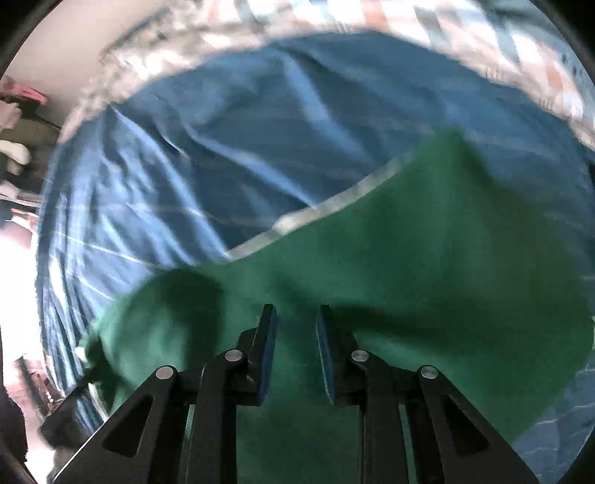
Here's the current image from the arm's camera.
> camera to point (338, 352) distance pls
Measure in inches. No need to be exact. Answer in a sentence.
The distance between the lens and point (338, 352) is 3 in.
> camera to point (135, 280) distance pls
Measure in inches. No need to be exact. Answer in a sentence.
The distance between the lens and point (135, 280) is 8 in.
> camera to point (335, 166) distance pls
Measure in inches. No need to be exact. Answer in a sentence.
The distance between the lens and point (335, 166) is 7 in.
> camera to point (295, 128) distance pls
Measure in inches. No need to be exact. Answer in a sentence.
The distance between the lens and point (295, 128) is 7 in.
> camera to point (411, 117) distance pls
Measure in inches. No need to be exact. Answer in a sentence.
The distance between the lens and point (411, 117) is 7 in.
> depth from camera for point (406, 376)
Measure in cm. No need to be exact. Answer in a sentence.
In this image, the depth of point (406, 376) is roughly 7 cm.
